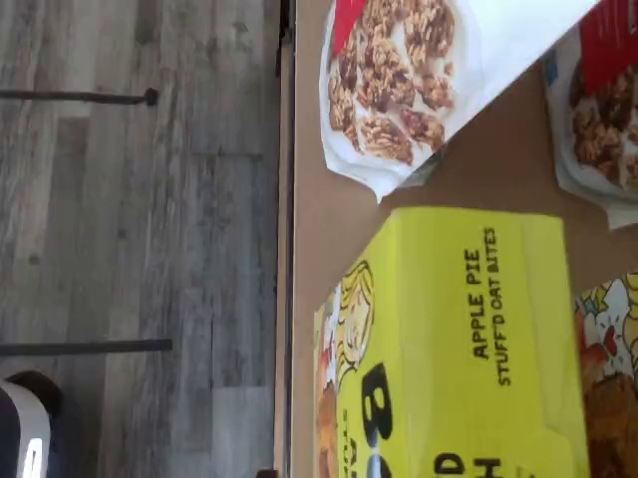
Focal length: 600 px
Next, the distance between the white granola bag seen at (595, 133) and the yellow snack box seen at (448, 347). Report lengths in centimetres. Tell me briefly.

20.3 cm

